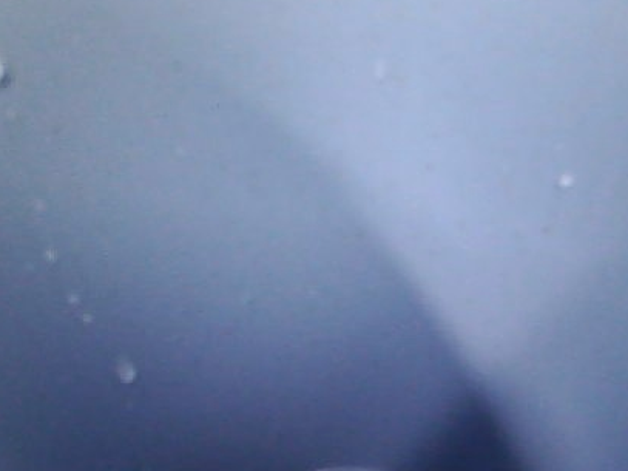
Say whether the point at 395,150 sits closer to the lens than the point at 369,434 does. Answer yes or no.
yes
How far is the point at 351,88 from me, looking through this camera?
12.3 cm
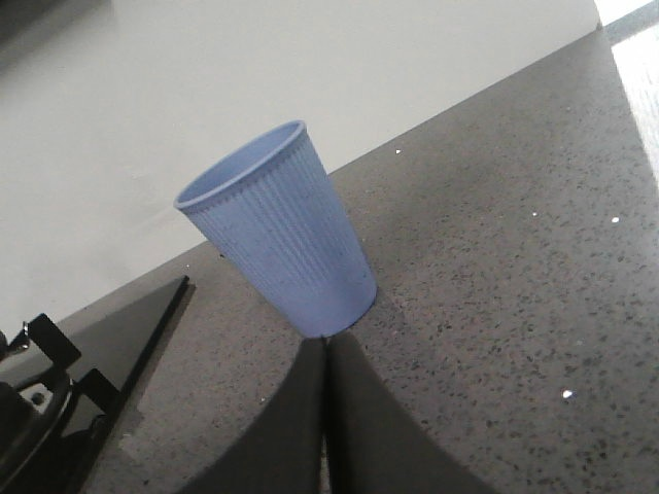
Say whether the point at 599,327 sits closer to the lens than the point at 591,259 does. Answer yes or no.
yes
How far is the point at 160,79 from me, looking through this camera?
53.5 cm
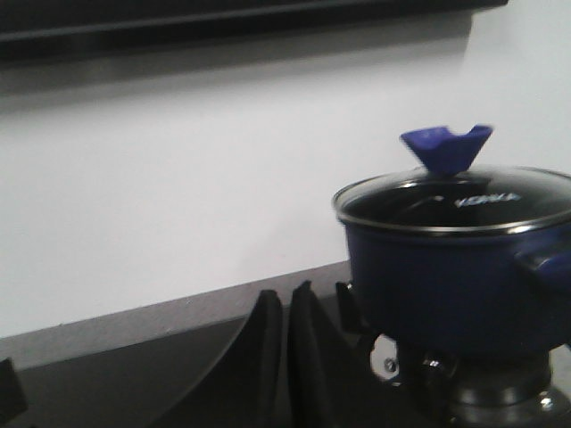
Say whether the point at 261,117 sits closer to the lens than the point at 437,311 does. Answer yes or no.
no
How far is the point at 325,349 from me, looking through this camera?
8.0 cm
